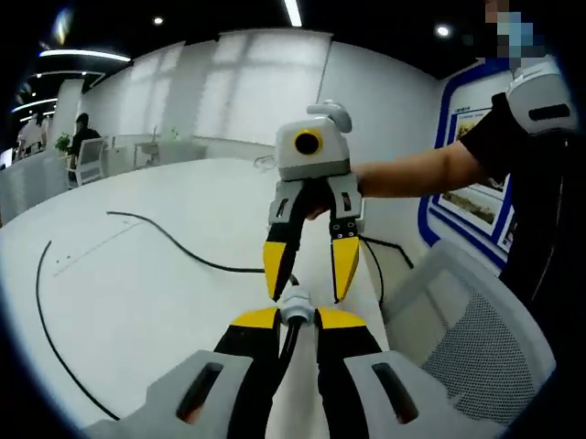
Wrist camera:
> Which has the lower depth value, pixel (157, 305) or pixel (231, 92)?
pixel (157, 305)
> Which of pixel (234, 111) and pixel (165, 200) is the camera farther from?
pixel (234, 111)
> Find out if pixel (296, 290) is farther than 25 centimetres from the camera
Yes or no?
no
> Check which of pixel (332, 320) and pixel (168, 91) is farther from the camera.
pixel (168, 91)
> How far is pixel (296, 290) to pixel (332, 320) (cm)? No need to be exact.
4 centimetres
